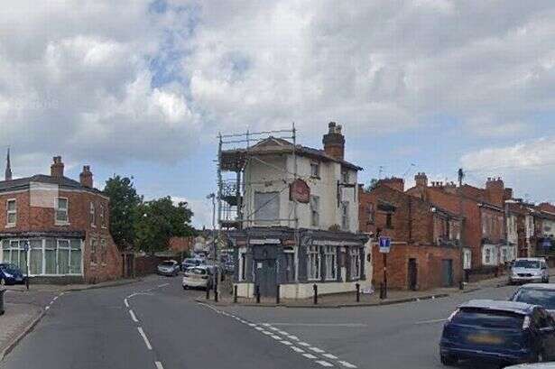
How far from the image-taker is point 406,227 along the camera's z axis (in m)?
61.0

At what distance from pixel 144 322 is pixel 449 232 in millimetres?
43893

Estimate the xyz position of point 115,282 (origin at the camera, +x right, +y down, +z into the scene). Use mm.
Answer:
(-11948, 7275, 62500)

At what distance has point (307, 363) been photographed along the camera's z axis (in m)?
17.3

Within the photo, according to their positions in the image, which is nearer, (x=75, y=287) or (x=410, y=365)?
(x=410, y=365)

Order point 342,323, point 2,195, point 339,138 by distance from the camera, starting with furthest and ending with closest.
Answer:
1. point 2,195
2. point 339,138
3. point 342,323

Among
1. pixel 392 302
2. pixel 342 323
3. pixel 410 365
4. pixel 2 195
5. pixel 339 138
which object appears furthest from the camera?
pixel 2 195

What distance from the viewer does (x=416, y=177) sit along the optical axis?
74.5 metres

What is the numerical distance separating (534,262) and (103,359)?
48.7 m

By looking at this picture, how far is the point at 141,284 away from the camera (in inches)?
2411

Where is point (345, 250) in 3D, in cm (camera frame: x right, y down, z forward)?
(399, 388, 4981)

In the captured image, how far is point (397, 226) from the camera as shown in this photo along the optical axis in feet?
200

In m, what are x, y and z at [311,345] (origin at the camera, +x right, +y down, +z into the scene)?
(0.86, 4.04, 21.27)

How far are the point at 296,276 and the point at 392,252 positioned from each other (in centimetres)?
1121

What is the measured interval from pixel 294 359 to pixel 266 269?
26229 millimetres

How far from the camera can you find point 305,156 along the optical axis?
4644cm

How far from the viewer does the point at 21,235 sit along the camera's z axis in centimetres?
5881

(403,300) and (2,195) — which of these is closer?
(403,300)

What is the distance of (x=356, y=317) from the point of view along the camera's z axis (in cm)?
3188

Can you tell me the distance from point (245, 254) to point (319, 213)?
221 inches

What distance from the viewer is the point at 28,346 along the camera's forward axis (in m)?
20.7

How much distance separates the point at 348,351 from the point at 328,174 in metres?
29.6

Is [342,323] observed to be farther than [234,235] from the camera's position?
No
